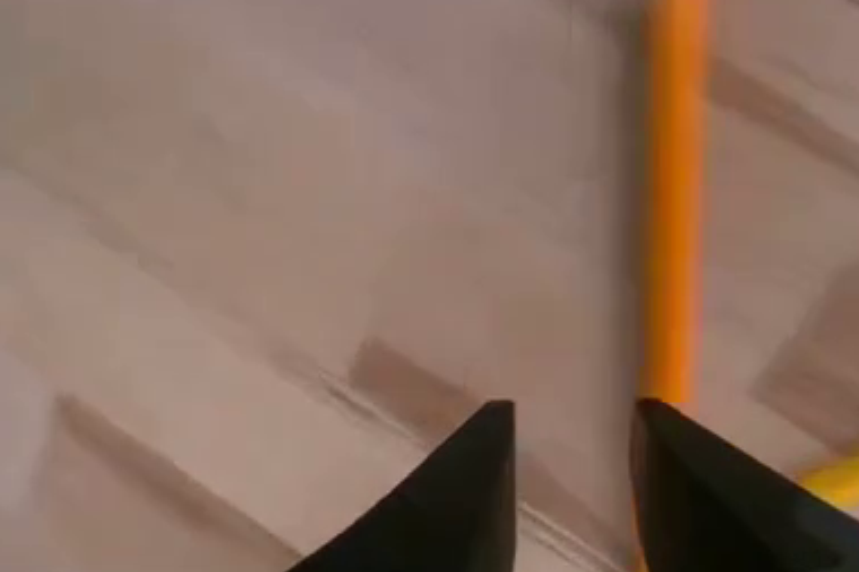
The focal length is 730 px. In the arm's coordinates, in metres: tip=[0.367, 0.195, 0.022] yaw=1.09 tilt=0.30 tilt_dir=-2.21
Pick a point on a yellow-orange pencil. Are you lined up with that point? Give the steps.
Yellow-orange pencil: pixel (677, 10)
Going straight down, the gripper lands at: (615, 362)
Offset right in the picture ≈ 0.007 m
Offset up in the picture ≈ 0.060 m
Picture right, in the arm's axes = (cos(yaw), sin(yaw)) = (cos(1.09), sin(1.09)) = (0.462, 0.887)
Picture up, in the arm's axes = (-sin(yaw), cos(yaw)) = (-0.887, 0.462)
Move = offset right × picture right + offset up × picture up = 0.007 × (0.462, 0.887) + 0.060 × (-0.887, 0.462) = (-0.050, 0.034) m
Goal = tip + move = (0.367, 0.195) + (-0.050, 0.034) = (0.317, 0.229) m
Distance to move = √((-0.050)² + 0.034²) = 0.060 m
Lined up (within 0.02 m)? 0.060 ≥ 0.02, so no
